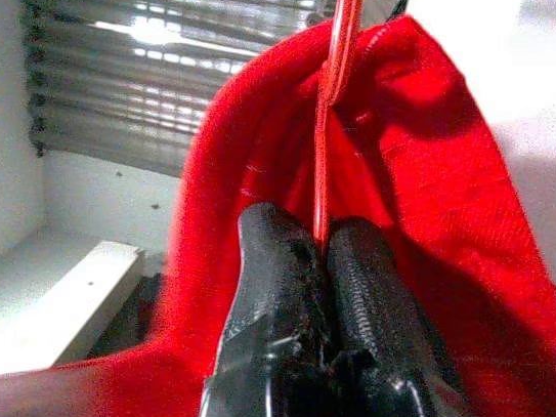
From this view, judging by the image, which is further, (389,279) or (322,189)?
(322,189)

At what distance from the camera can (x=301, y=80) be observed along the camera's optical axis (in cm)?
10.9

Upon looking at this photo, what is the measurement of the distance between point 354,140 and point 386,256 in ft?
0.182

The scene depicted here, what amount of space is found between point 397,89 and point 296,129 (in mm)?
30

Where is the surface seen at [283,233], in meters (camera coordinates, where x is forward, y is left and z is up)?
(0.077, -0.001, -0.005)

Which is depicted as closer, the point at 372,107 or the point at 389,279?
the point at 389,279

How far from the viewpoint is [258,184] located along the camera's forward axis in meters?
0.117

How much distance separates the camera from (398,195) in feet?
0.388

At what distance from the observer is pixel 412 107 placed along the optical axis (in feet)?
0.367

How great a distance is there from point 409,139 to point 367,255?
55mm

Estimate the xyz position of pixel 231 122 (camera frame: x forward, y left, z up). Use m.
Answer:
(0.107, 0.012, 0.022)

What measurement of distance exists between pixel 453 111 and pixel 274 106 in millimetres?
47

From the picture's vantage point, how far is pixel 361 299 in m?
0.064

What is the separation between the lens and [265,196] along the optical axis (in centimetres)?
11.7

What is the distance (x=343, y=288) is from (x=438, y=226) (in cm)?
5.4

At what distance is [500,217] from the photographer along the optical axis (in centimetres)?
10.0

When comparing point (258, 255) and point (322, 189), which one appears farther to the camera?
point (322, 189)

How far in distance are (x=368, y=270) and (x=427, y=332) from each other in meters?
0.013

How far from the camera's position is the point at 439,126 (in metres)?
0.109

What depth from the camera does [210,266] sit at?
11.8 centimetres

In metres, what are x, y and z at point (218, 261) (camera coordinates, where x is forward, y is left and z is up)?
(0.118, 0.017, -0.015)
